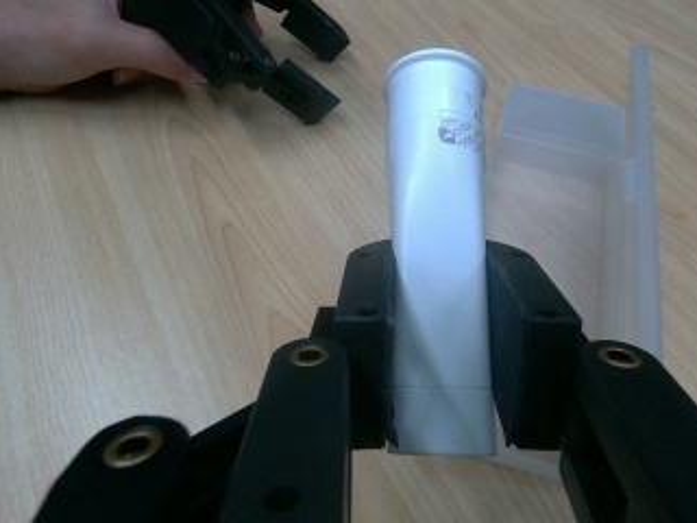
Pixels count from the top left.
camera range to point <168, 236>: 24.6 centimeters
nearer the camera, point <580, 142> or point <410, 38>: point <580, 142>
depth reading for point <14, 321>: 22.1 centimeters
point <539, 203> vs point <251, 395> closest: point <251, 395>
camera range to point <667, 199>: 25.9 centimeters
